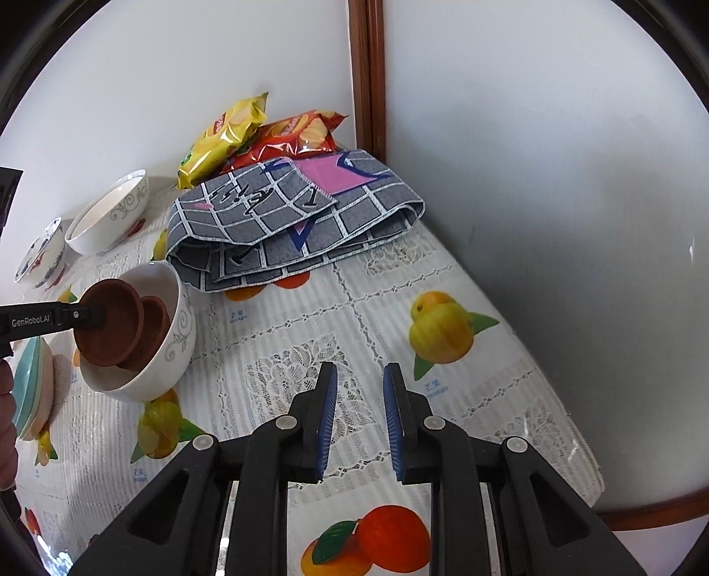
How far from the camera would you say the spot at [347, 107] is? 47.6 cm
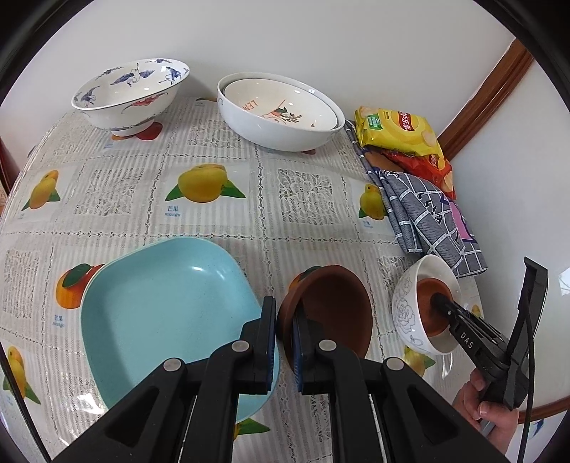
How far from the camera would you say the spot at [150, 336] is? 14.5 cm
